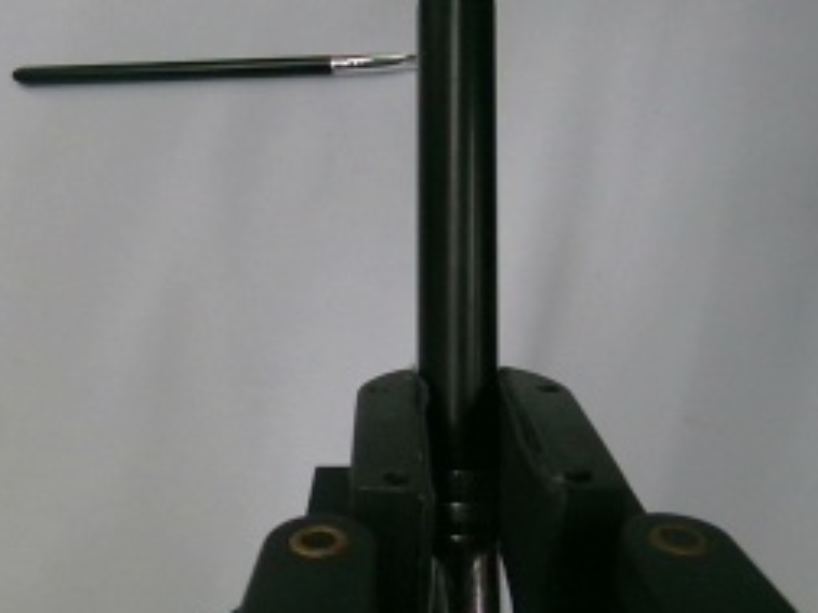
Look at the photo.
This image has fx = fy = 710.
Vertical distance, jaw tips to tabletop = 10.1cm
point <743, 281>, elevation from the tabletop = 0.0cm
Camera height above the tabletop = 21.4cm
